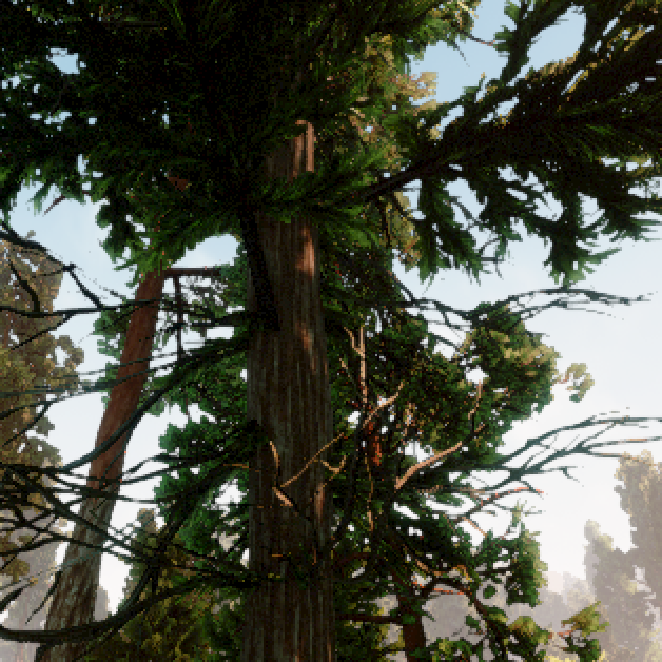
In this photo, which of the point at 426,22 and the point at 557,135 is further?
the point at 557,135

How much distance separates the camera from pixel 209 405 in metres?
15.9

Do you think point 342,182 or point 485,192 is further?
point 485,192

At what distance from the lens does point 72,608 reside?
2055cm

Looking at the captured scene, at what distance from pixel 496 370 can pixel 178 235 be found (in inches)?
335

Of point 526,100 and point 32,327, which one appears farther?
point 32,327

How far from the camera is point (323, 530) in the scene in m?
9.98

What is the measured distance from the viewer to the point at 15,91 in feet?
56.0

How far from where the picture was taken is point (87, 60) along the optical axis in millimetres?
9309

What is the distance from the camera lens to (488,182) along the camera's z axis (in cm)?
1384

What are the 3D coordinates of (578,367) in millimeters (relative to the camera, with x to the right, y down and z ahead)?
(6365, 999, 17495)

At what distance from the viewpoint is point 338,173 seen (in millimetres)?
9903

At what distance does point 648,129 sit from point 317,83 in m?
6.74

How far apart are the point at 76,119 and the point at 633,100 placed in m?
13.7

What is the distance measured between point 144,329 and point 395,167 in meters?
12.0

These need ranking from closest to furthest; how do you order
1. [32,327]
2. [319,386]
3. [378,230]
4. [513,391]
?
[319,386]
[513,391]
[378,230]
[32,327]

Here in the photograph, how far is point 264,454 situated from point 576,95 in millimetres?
8873

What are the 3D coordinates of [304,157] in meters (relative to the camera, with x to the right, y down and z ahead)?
(-0.53, -3.40, 13.54)

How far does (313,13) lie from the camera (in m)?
9.65

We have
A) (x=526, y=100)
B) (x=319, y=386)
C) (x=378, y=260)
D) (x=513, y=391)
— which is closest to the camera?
(x=319, y=386)

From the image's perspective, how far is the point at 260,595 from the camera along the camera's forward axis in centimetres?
931

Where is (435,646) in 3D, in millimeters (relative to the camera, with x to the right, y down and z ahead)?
(2245, 6833, 14258)

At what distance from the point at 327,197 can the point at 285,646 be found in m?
6.37
